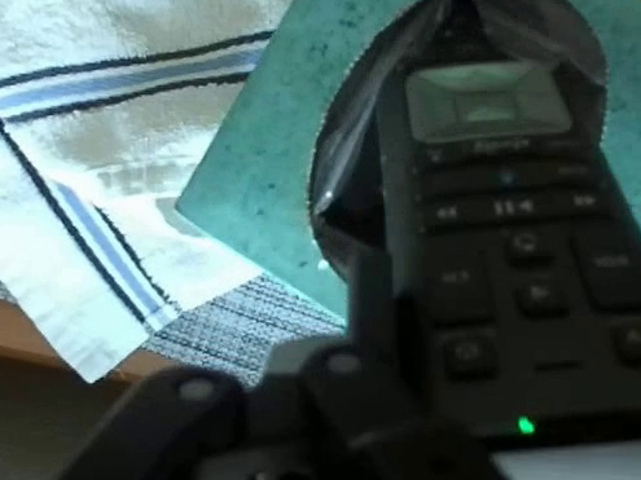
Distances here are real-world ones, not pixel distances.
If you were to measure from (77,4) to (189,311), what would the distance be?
0.421 feet

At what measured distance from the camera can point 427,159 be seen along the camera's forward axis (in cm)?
18.0

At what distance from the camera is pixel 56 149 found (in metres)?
0.34

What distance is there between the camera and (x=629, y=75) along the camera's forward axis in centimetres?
22.0

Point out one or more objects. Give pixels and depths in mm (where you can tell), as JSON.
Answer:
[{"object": "teal box", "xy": [279, 131]}, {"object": "remote", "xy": [499, 218], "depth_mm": 164}]

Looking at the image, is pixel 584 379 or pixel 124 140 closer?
pixel 584 379

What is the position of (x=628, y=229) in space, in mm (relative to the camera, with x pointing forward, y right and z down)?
(160, 53, -2)

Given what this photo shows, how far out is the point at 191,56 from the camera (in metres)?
0.34

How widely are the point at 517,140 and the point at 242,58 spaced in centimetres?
17.5

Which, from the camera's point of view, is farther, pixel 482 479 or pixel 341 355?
pixel 341 355

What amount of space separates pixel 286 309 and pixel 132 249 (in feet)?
0.22

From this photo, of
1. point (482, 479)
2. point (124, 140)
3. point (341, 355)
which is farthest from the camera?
point (124, 140)

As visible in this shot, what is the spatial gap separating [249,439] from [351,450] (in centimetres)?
1.8

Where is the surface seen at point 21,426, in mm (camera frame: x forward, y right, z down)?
(422, -128, 80)

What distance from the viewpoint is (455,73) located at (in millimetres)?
200

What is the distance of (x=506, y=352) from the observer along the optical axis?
0.14 metres

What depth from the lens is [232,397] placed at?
0.12m

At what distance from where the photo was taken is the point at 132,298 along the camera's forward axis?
0.39 m
